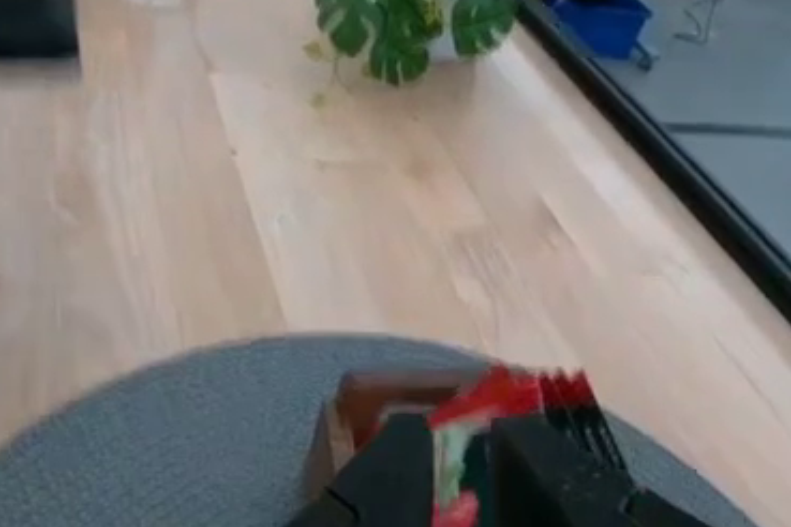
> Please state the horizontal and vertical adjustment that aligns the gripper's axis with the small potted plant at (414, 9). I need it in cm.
right 0.3 / up 8.0
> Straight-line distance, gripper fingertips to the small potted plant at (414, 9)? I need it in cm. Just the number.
41.2
